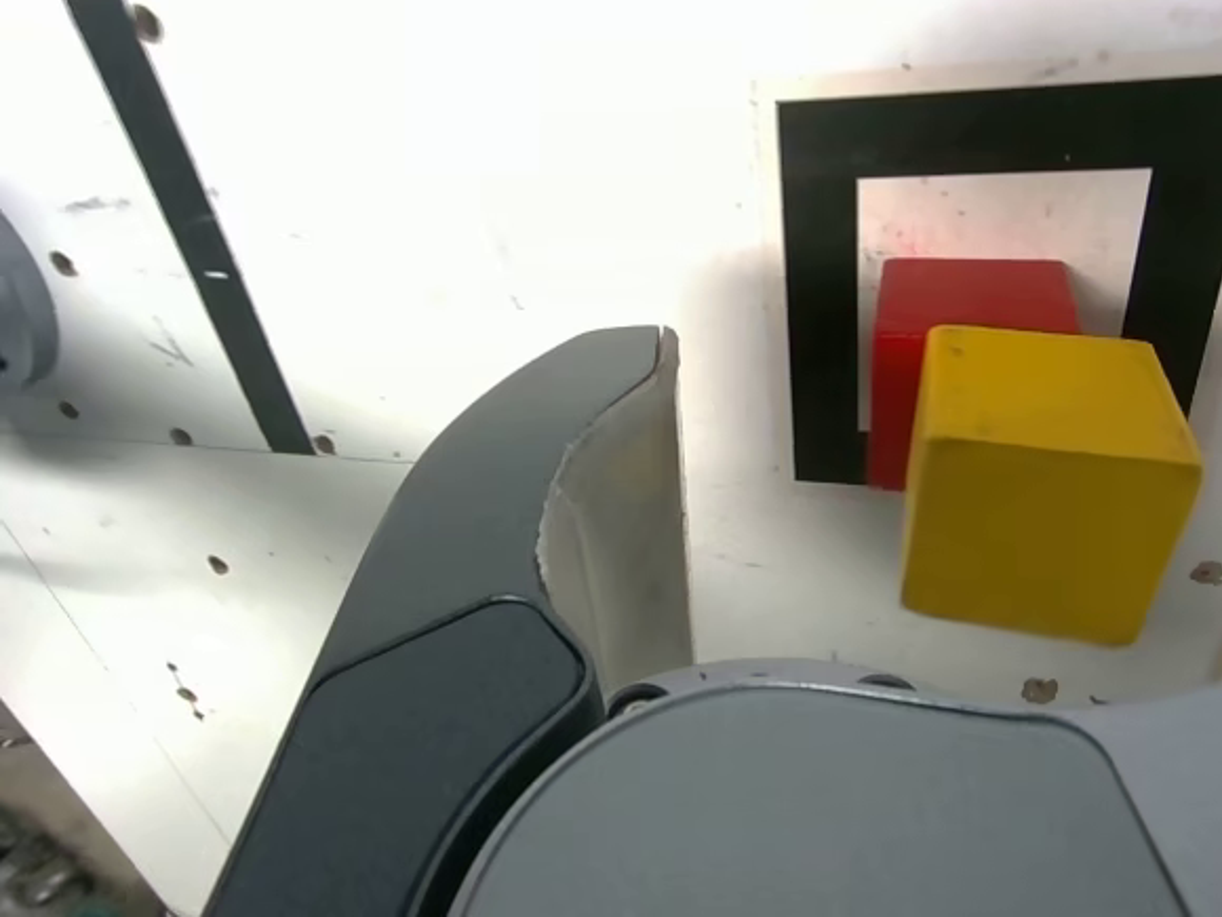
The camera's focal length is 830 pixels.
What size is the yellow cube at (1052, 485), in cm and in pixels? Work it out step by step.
Real size ≈ 5.4 cm
Edge pixels: (1031, 632), (1074, 336)
Apparent size = sqrt((1074 - 1031)^2 + (632 - 336)^2) = 299 px
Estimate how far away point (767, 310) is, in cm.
21.4
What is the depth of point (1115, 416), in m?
0.133
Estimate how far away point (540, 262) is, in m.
0.224
